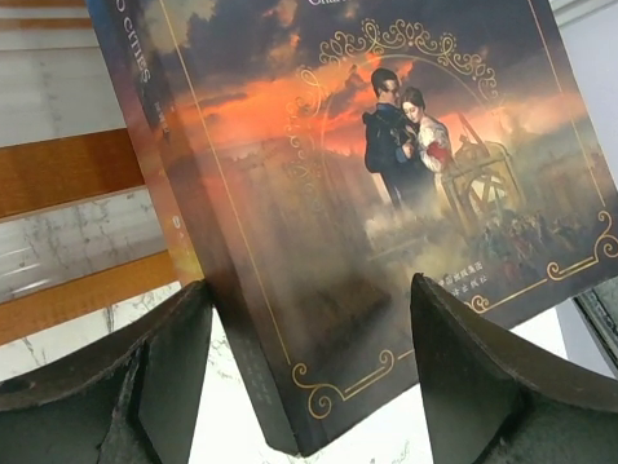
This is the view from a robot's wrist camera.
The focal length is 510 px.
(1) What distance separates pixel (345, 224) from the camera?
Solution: about 5.9 inches
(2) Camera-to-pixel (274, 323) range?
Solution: about 5.4 inches
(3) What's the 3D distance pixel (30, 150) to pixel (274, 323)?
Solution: about 3.4 inches
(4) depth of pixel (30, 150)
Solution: about 5.7 inches
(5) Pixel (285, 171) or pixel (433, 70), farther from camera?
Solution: pixel (433, 70)
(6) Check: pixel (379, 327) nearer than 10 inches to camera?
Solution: yes
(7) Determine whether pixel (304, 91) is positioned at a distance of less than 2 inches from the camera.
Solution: no
